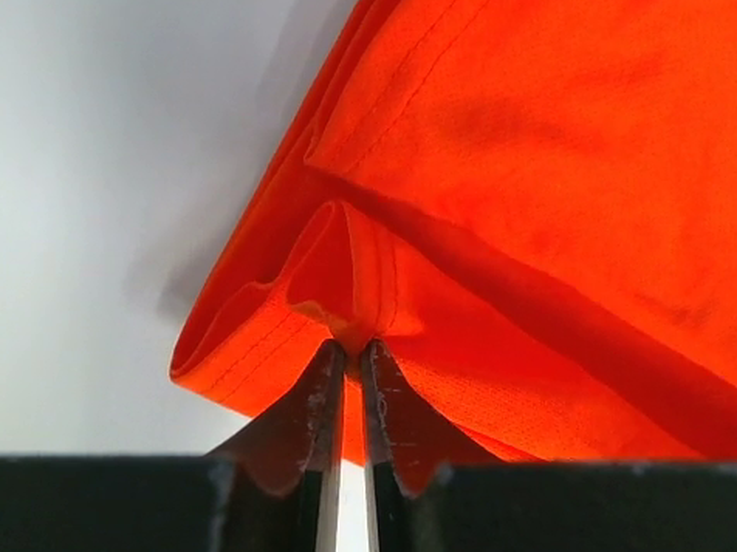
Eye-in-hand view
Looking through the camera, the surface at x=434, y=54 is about 0.14 m away.
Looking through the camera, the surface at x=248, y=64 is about 0.16 m away.
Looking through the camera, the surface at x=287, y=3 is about 0.15 m away.
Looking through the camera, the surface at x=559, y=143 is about 0.16 m away.
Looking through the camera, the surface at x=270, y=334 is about 0.18 m away.
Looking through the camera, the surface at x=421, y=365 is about 0.18 m away.
